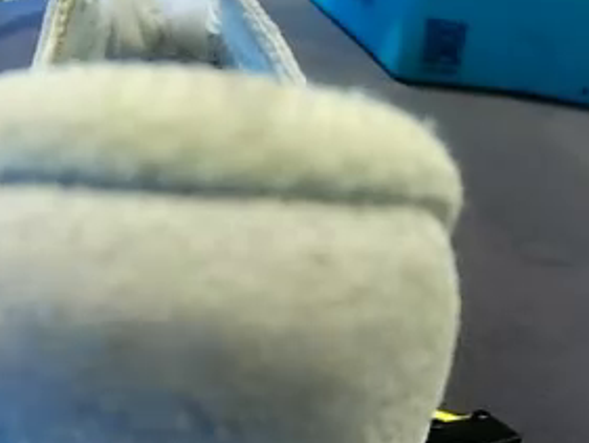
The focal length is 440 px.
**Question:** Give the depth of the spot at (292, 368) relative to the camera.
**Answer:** ~4.2 centimeters.

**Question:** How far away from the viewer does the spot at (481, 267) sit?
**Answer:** ~19.6 centimeters.

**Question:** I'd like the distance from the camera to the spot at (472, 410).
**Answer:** ~13.8 centimeters.

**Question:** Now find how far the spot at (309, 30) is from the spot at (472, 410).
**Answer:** ~44.1 centimeters.

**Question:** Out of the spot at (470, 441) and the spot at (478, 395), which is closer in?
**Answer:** The spot at (470, 441).

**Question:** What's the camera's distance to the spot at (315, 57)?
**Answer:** ~39.5 centimeters.

